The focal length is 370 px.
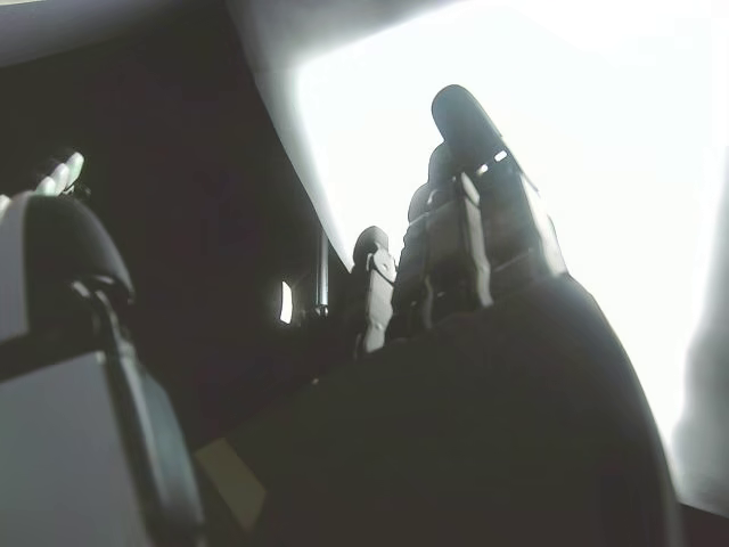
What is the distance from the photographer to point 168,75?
698 mm

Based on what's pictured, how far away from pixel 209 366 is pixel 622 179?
3.551 feet

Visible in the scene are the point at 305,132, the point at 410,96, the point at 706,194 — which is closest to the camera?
the point at 706,194

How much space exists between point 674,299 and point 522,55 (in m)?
0.291

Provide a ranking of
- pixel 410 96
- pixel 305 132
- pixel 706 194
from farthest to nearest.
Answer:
1. pixel 305 132
2. pixel 410 96
3. pixel 706 194

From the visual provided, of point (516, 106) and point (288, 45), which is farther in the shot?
point (288, 45)

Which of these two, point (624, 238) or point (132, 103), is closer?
point (624, 238)

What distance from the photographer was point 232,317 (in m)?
1.025

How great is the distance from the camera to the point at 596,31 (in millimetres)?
314

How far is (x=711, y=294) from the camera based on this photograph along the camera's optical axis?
36.3cm

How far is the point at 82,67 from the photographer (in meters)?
0.662

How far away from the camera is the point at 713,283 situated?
357 millimetres

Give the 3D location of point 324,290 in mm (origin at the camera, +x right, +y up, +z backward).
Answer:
(-133, 2, -752)

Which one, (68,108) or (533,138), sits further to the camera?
(68,108)

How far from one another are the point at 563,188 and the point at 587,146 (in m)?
0.048

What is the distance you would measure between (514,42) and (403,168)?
21.0 centimetres

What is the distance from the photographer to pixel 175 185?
82.6 cm

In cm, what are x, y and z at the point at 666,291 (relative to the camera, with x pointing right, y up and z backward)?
(28.8, 0.0, -38.9)

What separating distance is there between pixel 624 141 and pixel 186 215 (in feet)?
2.854

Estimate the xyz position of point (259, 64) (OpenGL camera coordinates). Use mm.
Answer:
(-218, 378, -623)

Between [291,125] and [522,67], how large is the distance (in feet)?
1.389

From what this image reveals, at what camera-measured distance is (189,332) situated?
1028 millimetres

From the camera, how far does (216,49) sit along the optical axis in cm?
69.2
